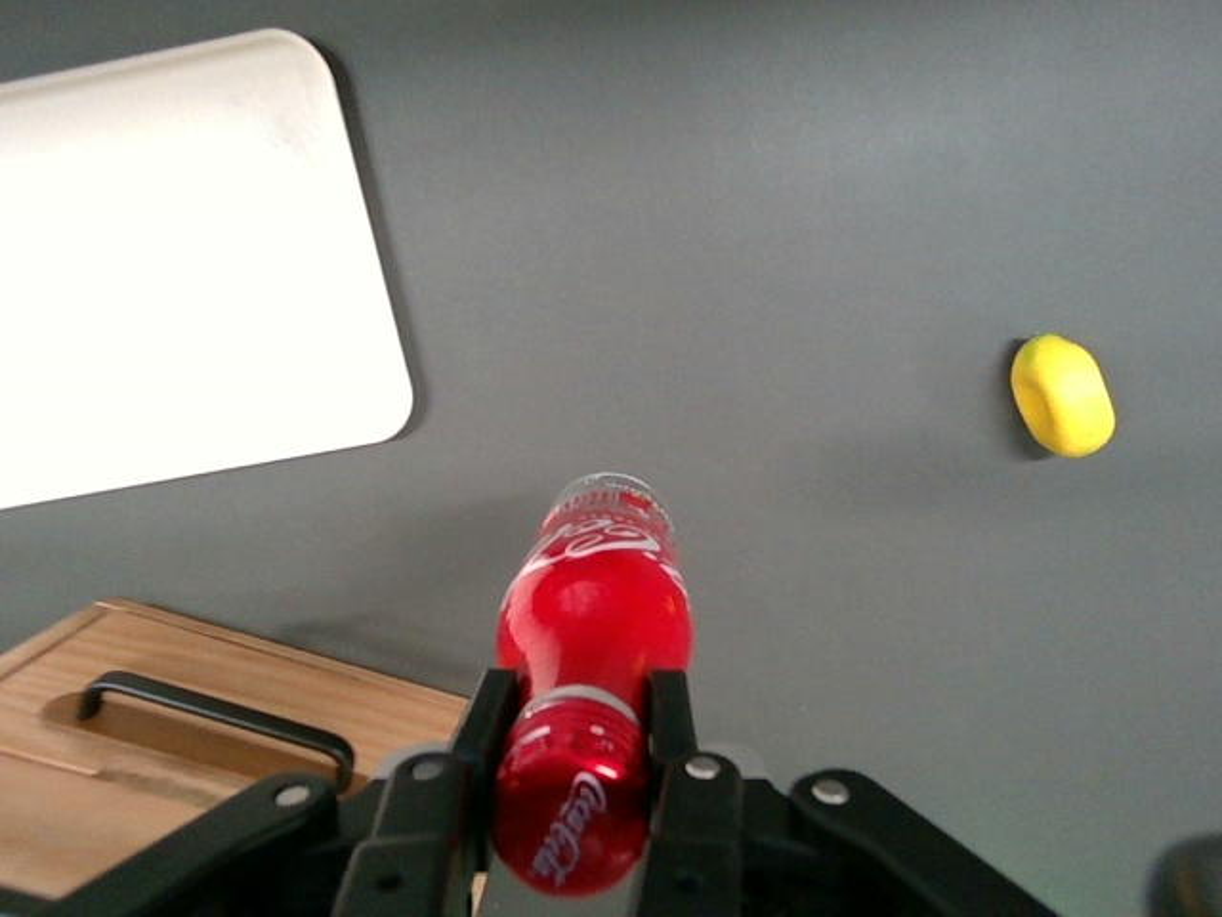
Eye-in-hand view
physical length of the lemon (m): 0.084
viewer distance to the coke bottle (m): 0.163
